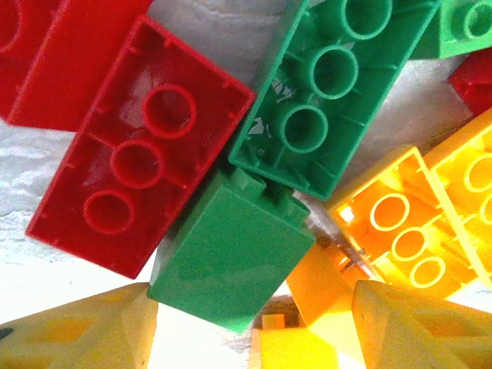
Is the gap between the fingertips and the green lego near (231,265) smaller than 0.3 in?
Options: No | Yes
No
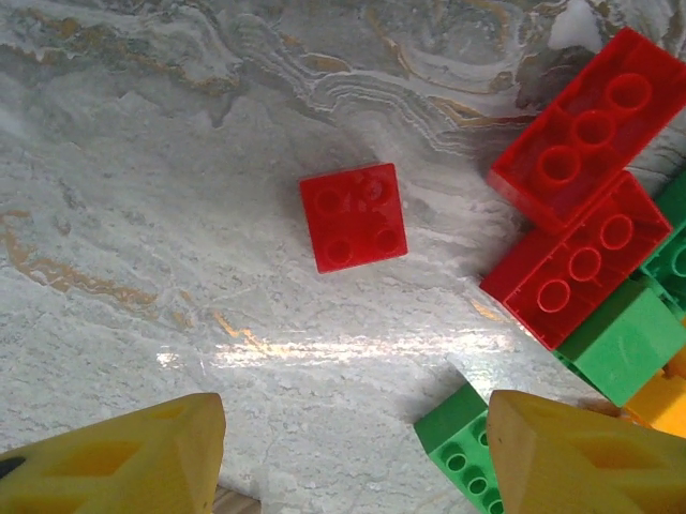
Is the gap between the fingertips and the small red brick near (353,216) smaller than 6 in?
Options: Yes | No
Yes
